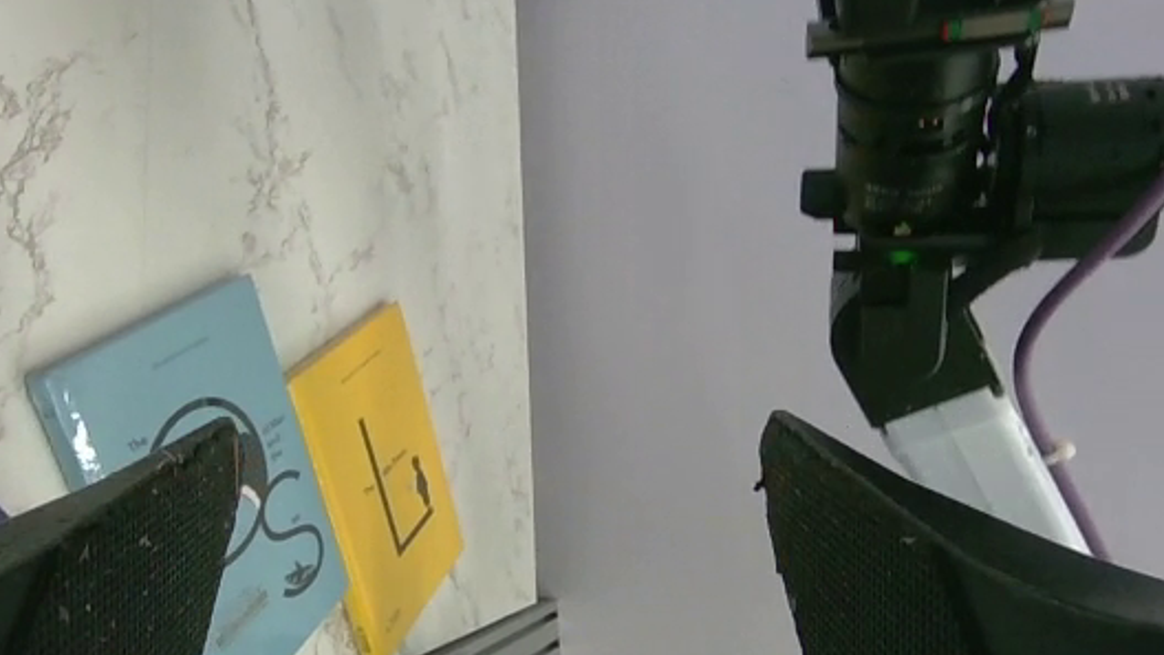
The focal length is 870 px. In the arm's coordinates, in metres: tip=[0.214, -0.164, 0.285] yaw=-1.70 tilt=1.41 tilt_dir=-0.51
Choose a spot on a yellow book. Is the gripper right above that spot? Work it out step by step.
Yellow book: pixel (358, 393)
Going straight down, the gripper lands: left of the picture
Offset right in the picture ≈ 0.347 m
Offset up in the picture ≈ 0.093 m
Picture right, in the arm's axes = (cos(yaw), sin(yaw)) = (cos(-1.70), sin(-1.70)) = (-0.129, -0.992)
Picture up, in the arm's axes = (-sin(yaw), cos(yaw)) = (0.992, -0.129)
Move = offset right · picture right + offset up · picture up = 0.347 · (-0.129, -0.992) + 0.093 · (0.992, -0.129) = (0.047, -0.356) m
New position = tip + move = (0.214, -0.164) + (0.047, -0.356) = (0.261, -0.520) m
Length of the move = √(0.047² + (-0.356)²) = 0.359 m
Lined up (within 0.02 m)? 0.359 ≥ 0.02, so no
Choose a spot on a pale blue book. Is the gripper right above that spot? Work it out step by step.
Pale blue book: pixel (197, 364)
Going straight down, the gripper lands: left of the picture
Offset right in the picture ≈ 0.199 m
Offset up in the picture ≈ 0.081 m
Picture right, in the arm's axes = (cos(yaw), sin(yaw)) = (cos(-1.70), sin(-1.70)) = (-0.129, -0.992)
Picture up, in the arm's axes = (-sin(yaw), cos(yaw)) = (0.992, -0.129)
Move = offset right · picture right + offset up · picture up = 0.199 · (-0.129, -0.992) + 0.081 · (0.992, -0.129) = (0.055, -0.208) m
New position = tip + move = (0.214, -0.164) + (0.055, -0.208) = (0.269, -0.372) m
Length of the move = √(0.055² + (-0.208)²) = 0.215 m
Lined up (within 0.02 m)? 0.215 ≥ 0.02, so no
